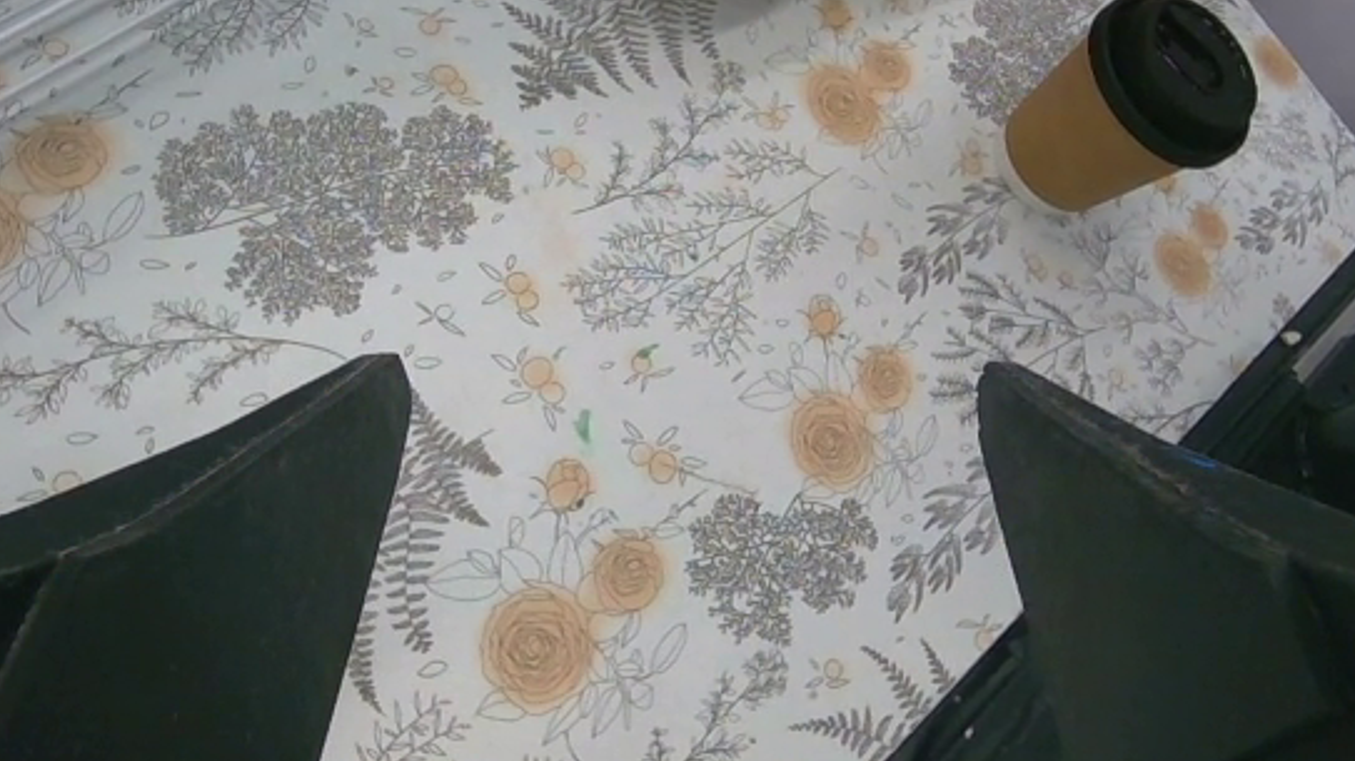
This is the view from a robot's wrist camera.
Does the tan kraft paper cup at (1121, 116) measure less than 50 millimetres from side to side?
nope

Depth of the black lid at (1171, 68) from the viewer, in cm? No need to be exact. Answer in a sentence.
Along the camera's viewing axis, the black lid at (1171, 68) is 43 centimetres out.

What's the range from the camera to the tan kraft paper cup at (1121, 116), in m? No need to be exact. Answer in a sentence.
The tan kraft paper cup at (1121, 116) is at a depth of 0.43 metres.

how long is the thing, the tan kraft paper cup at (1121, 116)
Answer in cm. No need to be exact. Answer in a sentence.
The longest visible dimension of the tan kraft paper cup at (1121, 116) is 12 centimetres.

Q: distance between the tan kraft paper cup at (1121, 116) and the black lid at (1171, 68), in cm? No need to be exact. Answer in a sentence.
A straight line from the tan kraft paper cup at (1121, 116) to the black lid at (1171, 68) would be 3 centimetres long.

